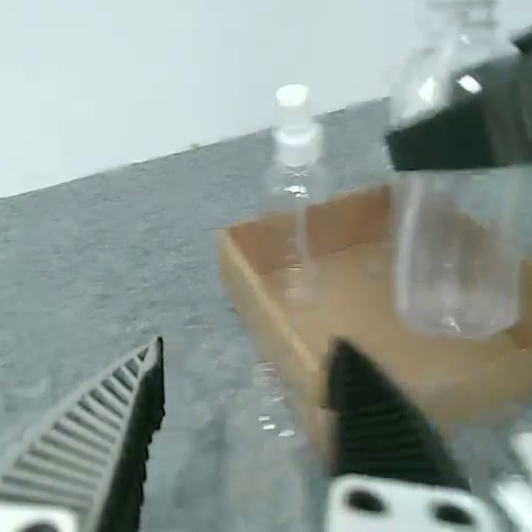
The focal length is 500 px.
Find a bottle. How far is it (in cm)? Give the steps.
Position in the image: (295, 179)
Edge pixels: (267, 194), (327, 194)
Apparent span = 327 − 267 = 60 px
True span ≈ 3.5 cm
Depth = focal length × true span / apparent span = 500 × 3.5 / 60 = 29.2 cm
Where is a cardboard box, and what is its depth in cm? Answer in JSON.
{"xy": [458, 379], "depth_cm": 24.6}
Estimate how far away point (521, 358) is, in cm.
25.2
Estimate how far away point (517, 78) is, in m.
0.11
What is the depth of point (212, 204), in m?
0.46
